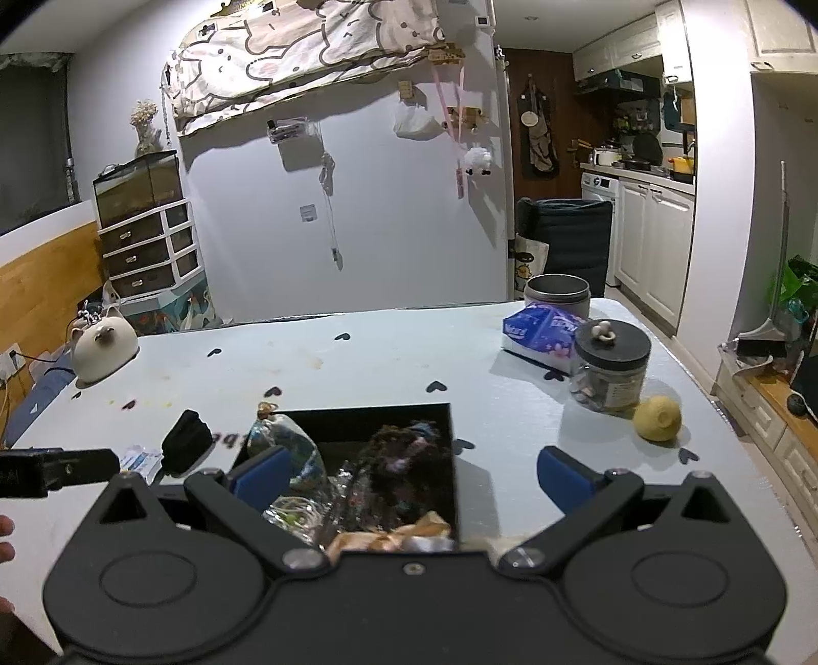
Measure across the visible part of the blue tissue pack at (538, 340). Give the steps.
Real size ~ 8.1 cm
Edges: (531, 359), (551, 305)
Apparent size = sqrt((551 - 531)**2 + (359 - 305)**2) = 58 px
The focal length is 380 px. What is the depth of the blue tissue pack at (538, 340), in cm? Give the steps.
Depth = focal length * real size / apparent size = 380 * 8.1 / 58 = 53.1 cm
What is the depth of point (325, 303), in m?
1.363
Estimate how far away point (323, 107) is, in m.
1.012
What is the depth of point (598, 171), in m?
2.423
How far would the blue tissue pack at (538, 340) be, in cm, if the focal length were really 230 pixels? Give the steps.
Depth = focal length * real size / apparent size = 230 * 8.1 / 58 = 32.1 cm
